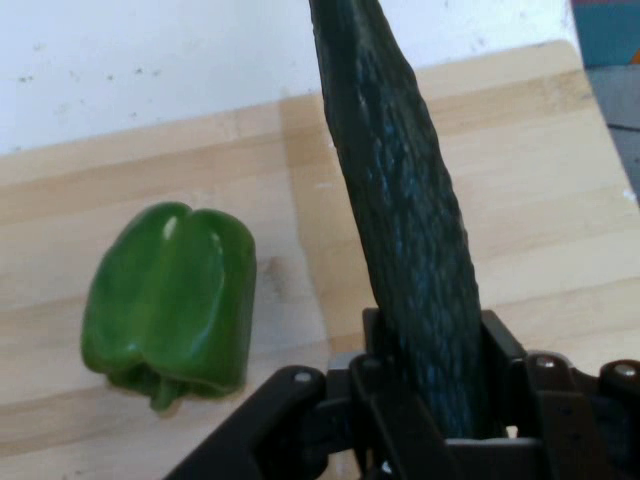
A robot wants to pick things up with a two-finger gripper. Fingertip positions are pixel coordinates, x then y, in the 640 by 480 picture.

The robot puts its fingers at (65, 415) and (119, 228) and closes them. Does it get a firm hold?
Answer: No

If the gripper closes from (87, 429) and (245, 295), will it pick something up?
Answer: No

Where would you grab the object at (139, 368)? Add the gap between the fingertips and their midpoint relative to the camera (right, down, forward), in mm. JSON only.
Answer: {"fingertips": [[77, 342], [264, 379]], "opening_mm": 86, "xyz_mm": [-66, 53, 266]}

